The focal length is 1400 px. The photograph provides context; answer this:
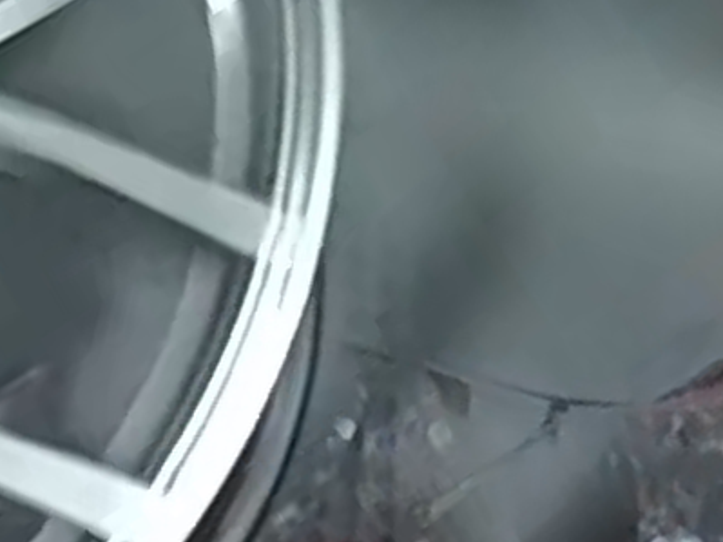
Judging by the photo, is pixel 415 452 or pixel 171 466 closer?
pixel 171 466

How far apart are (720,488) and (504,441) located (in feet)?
0.751

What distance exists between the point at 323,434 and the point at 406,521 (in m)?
0.125

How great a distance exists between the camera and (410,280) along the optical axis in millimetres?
1511

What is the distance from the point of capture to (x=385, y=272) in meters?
1.503

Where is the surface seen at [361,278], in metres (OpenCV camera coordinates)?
(0.000, 0.008, 1.483)

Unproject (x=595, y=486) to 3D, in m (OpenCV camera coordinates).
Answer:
(0.245, 0.226, 1.484)

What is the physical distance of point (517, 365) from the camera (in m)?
1.544

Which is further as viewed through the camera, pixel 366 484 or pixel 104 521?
pixel 366 484

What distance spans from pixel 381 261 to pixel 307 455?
224 millimetres

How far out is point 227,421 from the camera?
1.362 feet

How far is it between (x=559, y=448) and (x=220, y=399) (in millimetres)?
1113

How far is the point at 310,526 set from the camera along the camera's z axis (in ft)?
4.703

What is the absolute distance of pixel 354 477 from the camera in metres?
1.454

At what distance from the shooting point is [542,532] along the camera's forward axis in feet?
4.841

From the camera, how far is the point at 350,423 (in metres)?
1.470

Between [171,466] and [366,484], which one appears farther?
[366,484]

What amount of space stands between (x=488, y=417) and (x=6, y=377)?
1.675 feet

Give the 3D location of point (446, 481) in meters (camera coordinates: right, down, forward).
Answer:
(0.089, 0.220, 1.475)

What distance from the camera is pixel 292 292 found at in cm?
43.4

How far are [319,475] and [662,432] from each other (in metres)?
0.365
